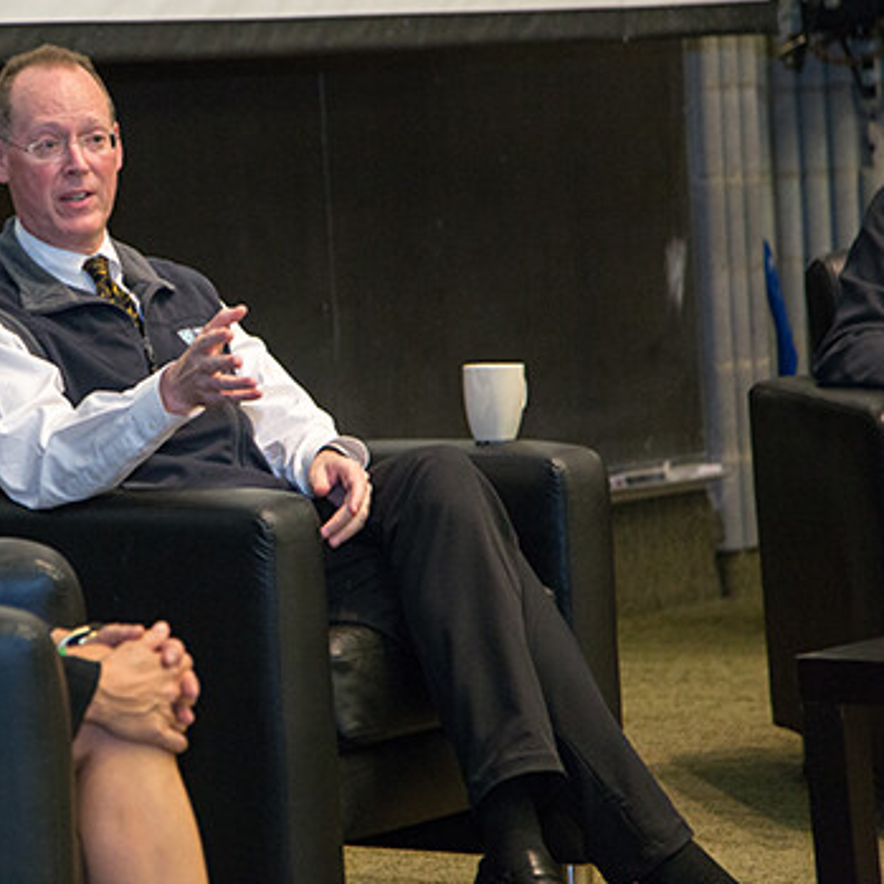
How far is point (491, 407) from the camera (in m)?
5.639
